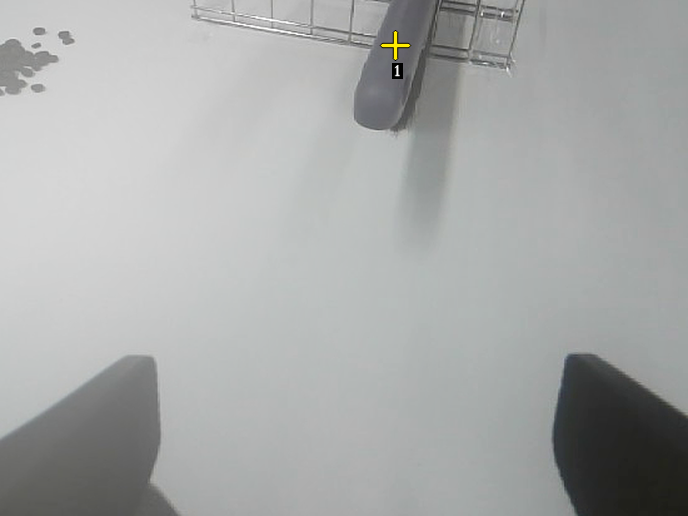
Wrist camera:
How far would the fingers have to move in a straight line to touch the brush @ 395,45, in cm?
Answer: About 28.2 cm.
